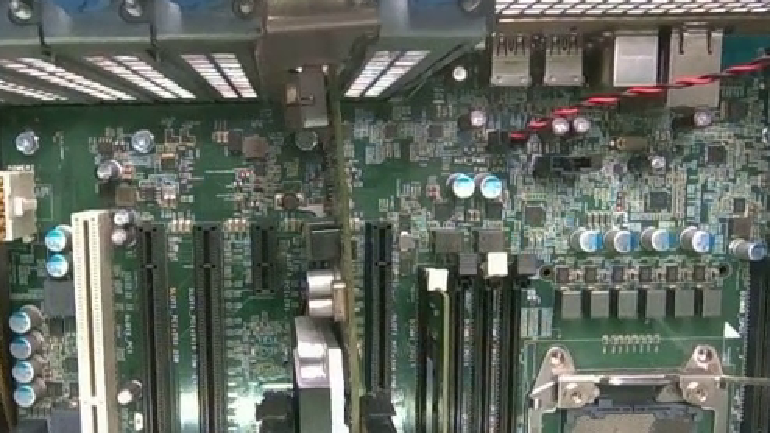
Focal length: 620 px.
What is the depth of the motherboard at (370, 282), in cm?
23.2
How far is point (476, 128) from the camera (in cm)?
22.1
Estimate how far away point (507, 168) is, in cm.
22.4
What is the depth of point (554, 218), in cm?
22.5
